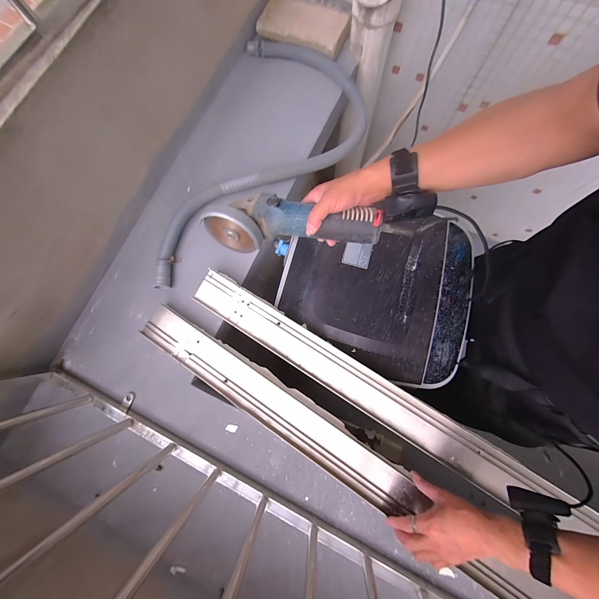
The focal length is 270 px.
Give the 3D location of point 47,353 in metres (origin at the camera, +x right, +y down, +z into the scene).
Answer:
(-0.559, 0.118, 0.597)

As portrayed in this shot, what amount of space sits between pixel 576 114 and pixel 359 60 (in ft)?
2.215

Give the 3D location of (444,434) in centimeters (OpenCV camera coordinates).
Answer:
(27.5, 25.5, 51.0)

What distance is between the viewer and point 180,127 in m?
0.678

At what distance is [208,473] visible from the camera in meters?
0.520

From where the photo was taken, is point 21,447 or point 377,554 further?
point 21,447

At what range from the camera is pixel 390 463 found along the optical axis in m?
0.524

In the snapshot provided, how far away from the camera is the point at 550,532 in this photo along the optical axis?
0.359 meters

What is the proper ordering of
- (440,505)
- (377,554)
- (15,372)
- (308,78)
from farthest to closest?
(308,78), (15,372), (377,554), (440,505)

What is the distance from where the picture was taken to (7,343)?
51.2 centimetres

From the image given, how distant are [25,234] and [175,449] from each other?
0.471 meters

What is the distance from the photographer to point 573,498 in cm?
46.4

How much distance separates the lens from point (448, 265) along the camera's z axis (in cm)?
65.0

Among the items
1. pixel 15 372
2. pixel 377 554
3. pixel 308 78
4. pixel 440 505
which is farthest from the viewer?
pixel 308 78

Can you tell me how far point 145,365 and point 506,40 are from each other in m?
1.190

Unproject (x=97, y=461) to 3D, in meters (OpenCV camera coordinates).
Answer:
(-0.413, 0.331, 0.550)

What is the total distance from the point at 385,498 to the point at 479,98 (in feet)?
3.617

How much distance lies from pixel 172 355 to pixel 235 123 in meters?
0.692

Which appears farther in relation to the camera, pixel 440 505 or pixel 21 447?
pixel 21 447

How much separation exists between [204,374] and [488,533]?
540mm

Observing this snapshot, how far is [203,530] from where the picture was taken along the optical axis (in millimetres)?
533

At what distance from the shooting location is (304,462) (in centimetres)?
53.3
